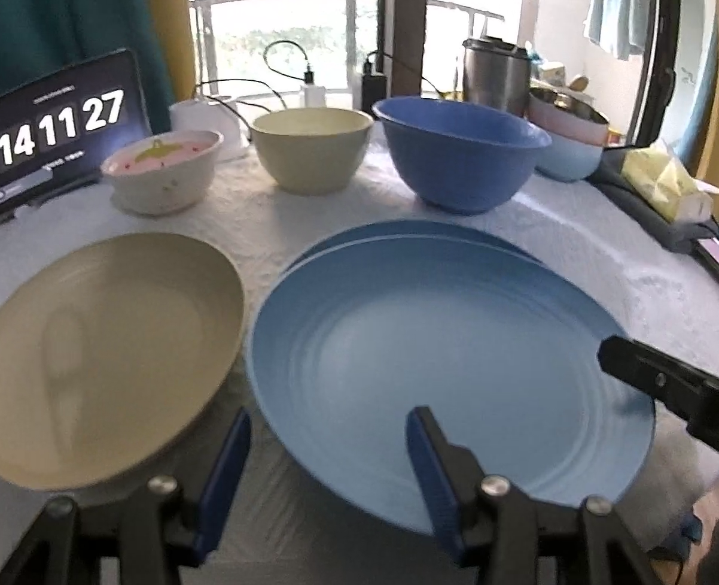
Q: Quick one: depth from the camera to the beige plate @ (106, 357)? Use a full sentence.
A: The estimated depth of the beige plate @ (106, 357) from the camera is 0.176 meters.
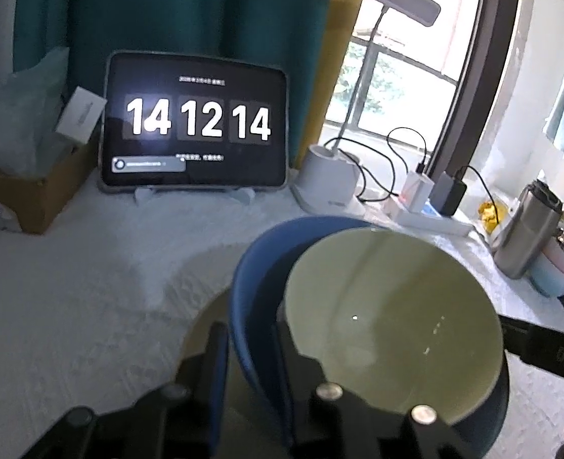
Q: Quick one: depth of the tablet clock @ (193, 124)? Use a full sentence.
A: The estimated depth of the tablet clock @ (193, 124) from the camera is 0.359 meters.
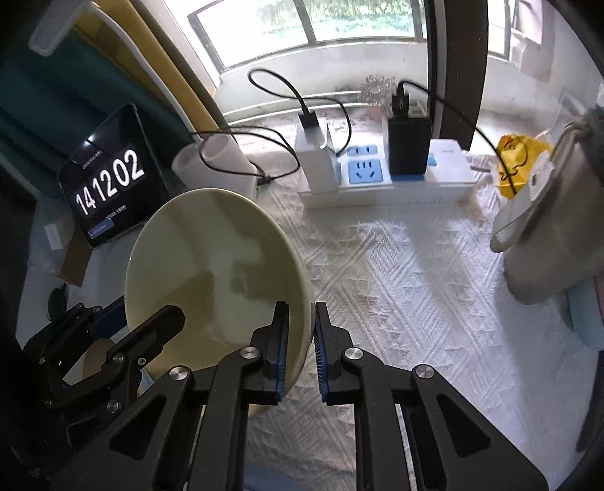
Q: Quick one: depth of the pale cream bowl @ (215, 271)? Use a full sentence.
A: The estimated depth of the pale cream bowl @ (215, 271) from the camera is 0.155 meters.
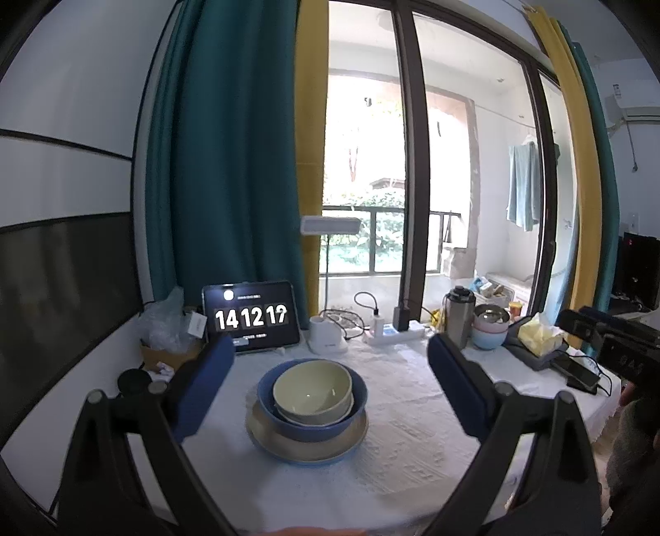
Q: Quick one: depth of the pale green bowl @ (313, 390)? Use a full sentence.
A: The estimated depth of the pale green bowl @ (313, 390) from the camera is 0.376 meters.
